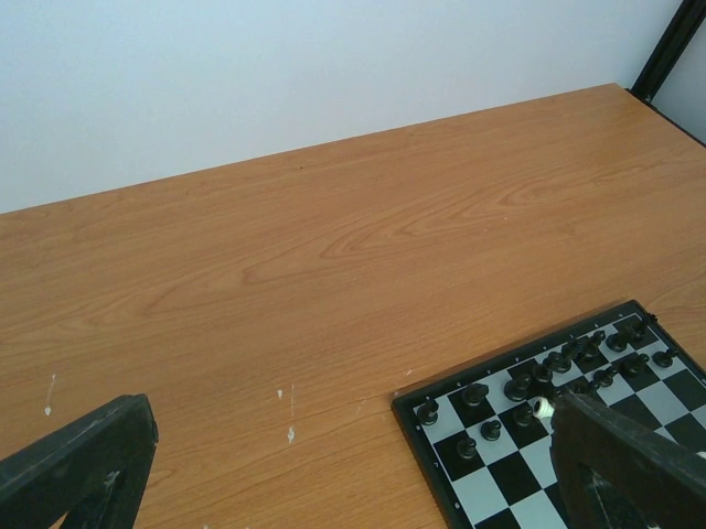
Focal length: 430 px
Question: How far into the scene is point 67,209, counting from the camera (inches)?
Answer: 21.0

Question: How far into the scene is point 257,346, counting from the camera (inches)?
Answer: 16.6

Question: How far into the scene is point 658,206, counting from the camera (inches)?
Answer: 21.7

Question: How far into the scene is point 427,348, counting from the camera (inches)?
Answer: 16.7

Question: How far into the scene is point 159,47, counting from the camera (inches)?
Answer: 17.7

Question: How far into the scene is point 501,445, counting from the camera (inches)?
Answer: 13.8

